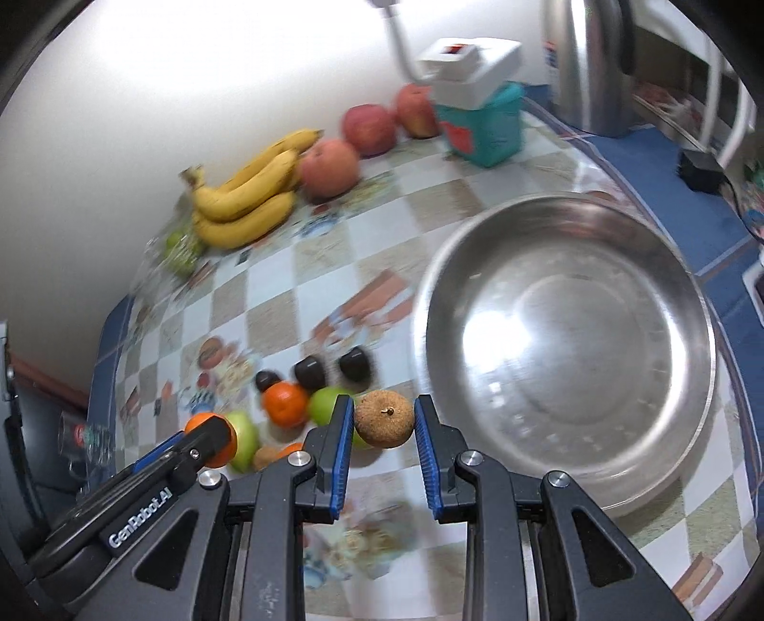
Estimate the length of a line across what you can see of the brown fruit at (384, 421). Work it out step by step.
Real size ≈ 2.4 cm
Edge pixels: (384, 390), (384, 448)
Apparent size = 448 − 390 = 58 px
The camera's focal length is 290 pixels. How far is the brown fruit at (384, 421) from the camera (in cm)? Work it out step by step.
Distance from the camera = focal length × real size / apparent size = 290 × 2.4 / 58 = 12.0 cm
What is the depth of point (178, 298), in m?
0.371
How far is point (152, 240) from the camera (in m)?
0.422
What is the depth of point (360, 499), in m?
0.182
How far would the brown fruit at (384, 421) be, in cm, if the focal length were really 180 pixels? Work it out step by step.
Distance from the camera = focal length × real size / apparent size = 180 × 2.4 / 58 = 7.4 cm
